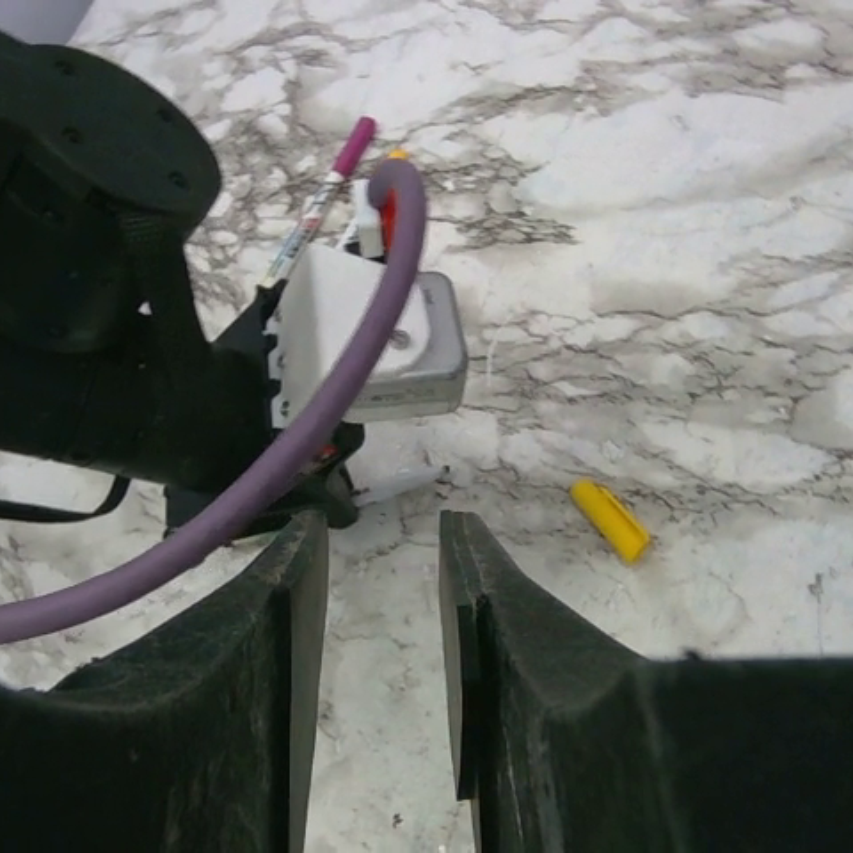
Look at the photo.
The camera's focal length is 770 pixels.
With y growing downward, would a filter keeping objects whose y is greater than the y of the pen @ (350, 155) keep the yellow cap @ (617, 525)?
yes
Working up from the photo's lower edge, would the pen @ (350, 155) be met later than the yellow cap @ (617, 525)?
yes
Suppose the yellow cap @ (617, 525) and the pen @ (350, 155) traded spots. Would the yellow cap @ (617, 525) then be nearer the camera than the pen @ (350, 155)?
no
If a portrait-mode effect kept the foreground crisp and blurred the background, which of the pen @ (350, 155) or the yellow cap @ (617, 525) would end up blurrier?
the pen
